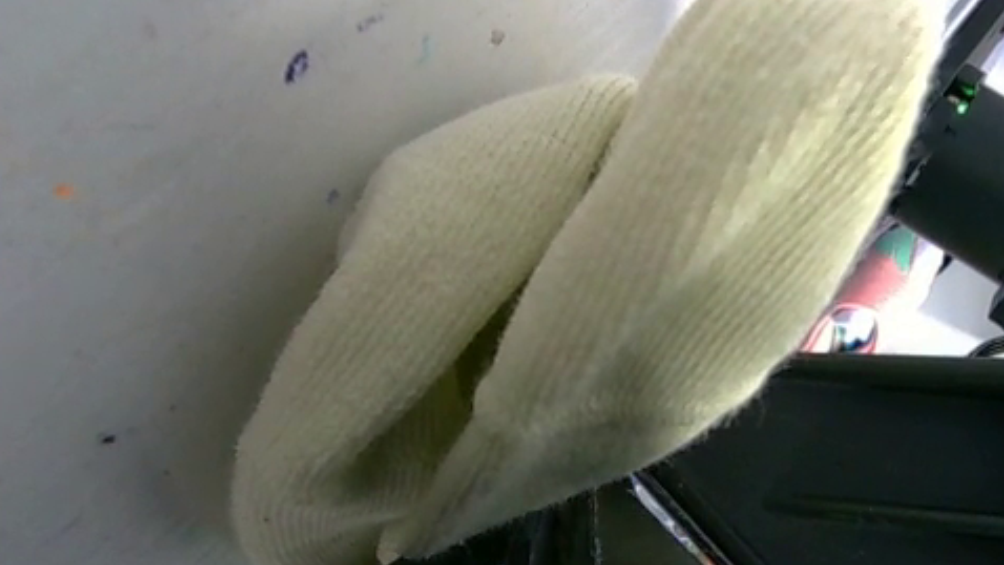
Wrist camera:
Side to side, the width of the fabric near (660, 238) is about 32 millimetres.
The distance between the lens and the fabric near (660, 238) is 57 millimetres.
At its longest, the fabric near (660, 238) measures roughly 63 millimetres.
